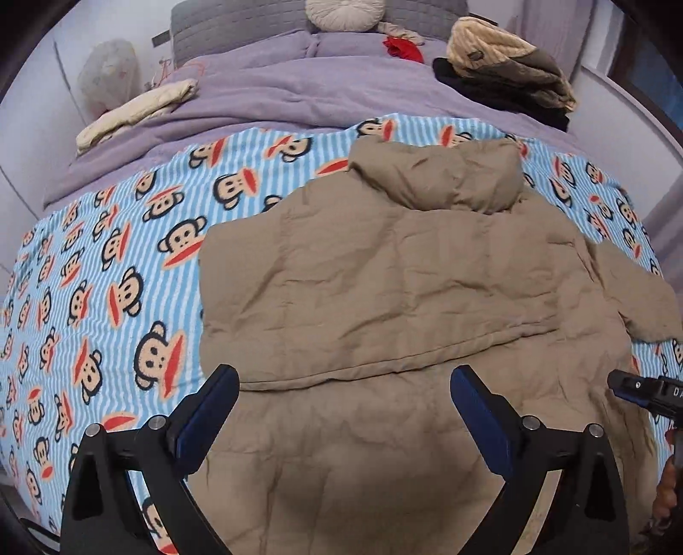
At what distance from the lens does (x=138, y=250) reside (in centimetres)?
28.9

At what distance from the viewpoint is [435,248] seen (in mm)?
237

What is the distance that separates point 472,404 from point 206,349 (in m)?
0.210

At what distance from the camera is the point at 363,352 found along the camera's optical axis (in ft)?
0.656

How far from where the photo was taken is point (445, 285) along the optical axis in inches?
8.72

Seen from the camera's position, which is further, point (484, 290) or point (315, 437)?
point (484, 290)

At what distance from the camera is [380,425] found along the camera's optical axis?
0.182m

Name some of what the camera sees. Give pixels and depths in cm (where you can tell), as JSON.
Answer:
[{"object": "monkey-print blanket", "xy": [106, 265]}, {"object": "tan quilted puffer jacket", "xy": [384, 278], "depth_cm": 22.4}, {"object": "purple duvet", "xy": [298, 86], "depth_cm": 49.9}, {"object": "folded cream garment", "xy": [136, 111]}, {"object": "round cushion", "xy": [341, 10]}]

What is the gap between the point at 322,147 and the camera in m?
0.371

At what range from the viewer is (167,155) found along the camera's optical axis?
40.4 cm

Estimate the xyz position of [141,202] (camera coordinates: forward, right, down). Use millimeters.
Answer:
(334, -346, -154)

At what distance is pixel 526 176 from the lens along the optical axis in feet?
1.139

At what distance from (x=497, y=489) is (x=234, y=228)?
34.2 cm

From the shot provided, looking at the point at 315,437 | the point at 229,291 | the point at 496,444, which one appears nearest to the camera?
the point at 496,444

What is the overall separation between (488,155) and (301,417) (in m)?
0.366

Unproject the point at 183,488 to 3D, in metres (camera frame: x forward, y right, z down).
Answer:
(0.042, -0.039, 0.048)

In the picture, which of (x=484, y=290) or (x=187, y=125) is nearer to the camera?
(x=484, y=290)

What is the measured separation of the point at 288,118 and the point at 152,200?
0.963 ft
